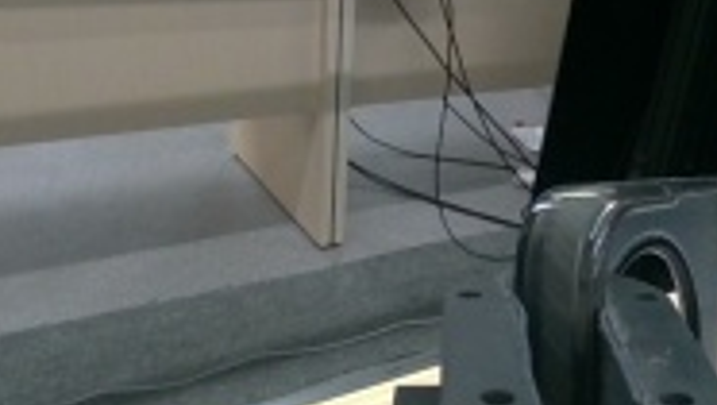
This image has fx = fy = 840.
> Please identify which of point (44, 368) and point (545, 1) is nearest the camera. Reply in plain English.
Of point (545, 1) and point (44, 368), the one nearer the lens is point (44, 368).
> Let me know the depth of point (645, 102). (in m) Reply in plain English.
Judging by eye, point (645, 102) is 1.52 m from the camera.
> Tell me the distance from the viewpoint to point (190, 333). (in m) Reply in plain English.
Point (190, 333) appears at a camera distance of 1.62 m.
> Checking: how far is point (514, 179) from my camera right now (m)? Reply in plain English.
The z-distance from the camera to point (514, 179) is 2.25 m.
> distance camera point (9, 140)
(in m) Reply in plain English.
The distance from the camera to point (9, 140) is 1.56 m.
